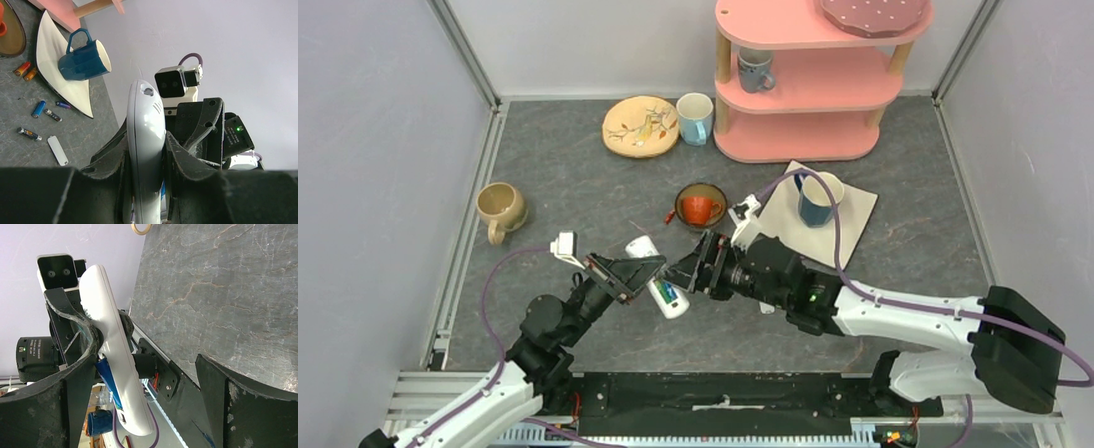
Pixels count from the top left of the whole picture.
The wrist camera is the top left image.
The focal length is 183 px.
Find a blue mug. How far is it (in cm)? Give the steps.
Location: (86, 58)
Edge pixels: (58, 64), (103, 47)
Size in pixels = √((103 − 58)² + (64 − 47)²) = 48 px
True size ≈ 12.0 cm
Distance = focal length × true size / size in pixels = 183 × 12.0 / 48 = 45.8 cm
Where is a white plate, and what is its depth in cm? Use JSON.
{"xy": [52, 56], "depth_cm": 43.2}
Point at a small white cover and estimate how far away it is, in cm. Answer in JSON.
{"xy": [58, 151], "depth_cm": 35.4}
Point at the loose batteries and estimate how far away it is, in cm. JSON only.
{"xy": [39, 109], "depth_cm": 33.2}
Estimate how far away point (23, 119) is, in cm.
30.0
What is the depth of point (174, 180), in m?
0.07
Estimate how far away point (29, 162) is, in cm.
28.5
